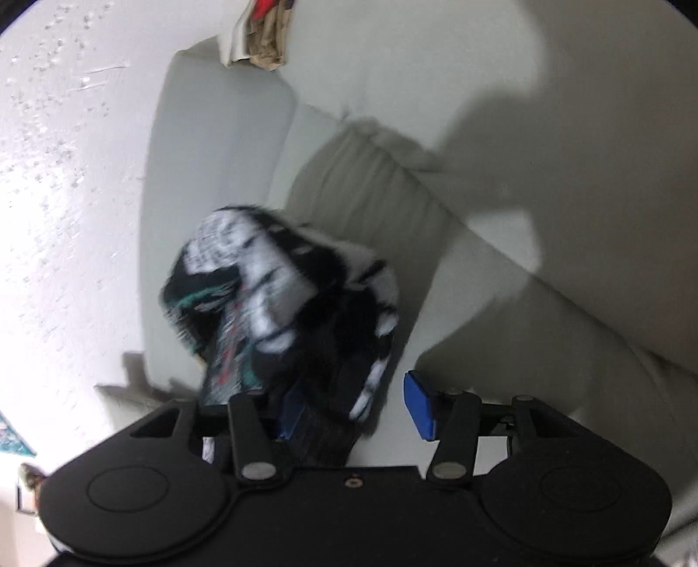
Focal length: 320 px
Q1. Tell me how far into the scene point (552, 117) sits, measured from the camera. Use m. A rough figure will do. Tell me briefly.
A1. Along the camera's viewing axis, point (552, 117) is 0.09 meters out.

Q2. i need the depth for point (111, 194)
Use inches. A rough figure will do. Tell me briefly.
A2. Relative to the camera, point (111, 194) sits at a depth of 21 inches.

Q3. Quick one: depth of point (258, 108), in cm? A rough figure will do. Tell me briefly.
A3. Along the camera's viewing axis, point (258, 108) is 42 centimeters out.

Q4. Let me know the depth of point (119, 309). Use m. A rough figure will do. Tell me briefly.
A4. Measured from the camera, point (119, 309) is 0.75 meters away.

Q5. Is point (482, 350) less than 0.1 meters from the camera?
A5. no

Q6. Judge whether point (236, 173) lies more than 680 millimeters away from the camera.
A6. no

